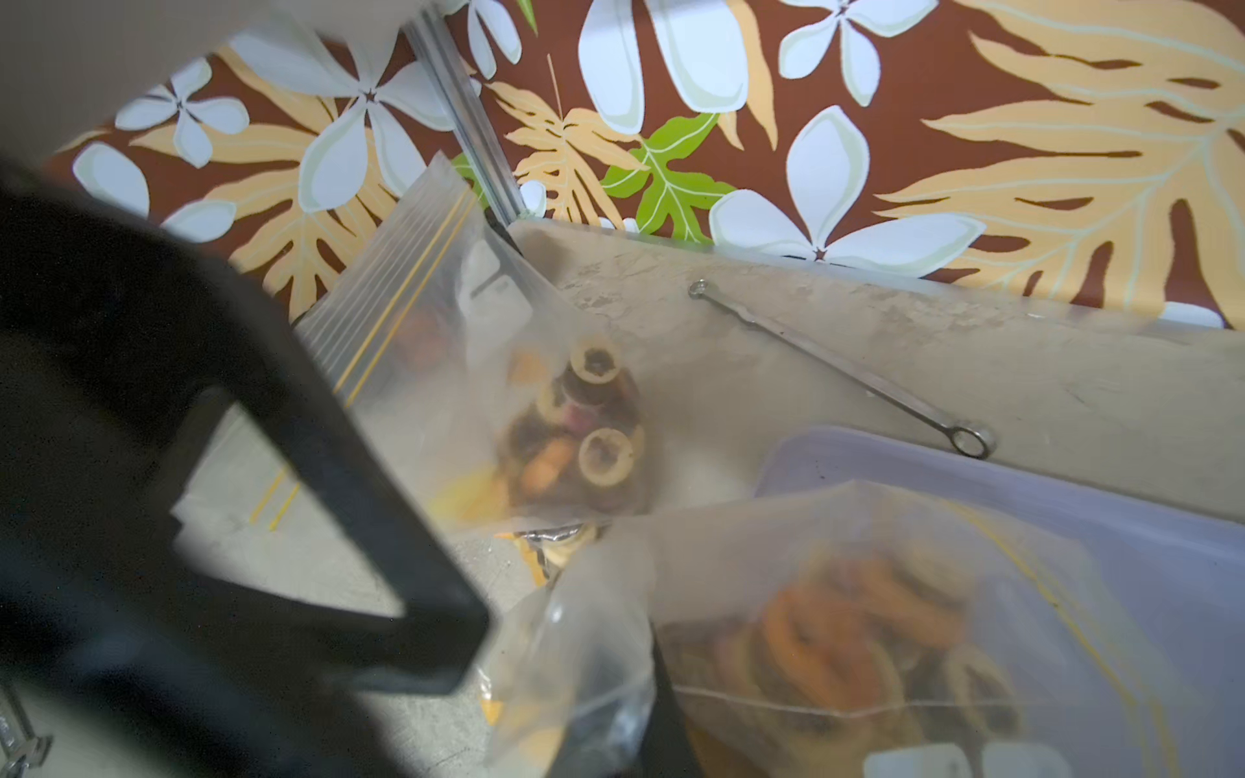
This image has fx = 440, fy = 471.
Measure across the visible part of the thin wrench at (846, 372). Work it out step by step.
Physical size ≈ 23.7 cm
Edge pixels: (688, 290), (994, 450)
Size in pixels = √((994 - 688)² + (450 - 290)²) = 345 px
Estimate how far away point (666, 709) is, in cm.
6.7
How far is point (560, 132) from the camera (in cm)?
52.2
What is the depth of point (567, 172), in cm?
56.1
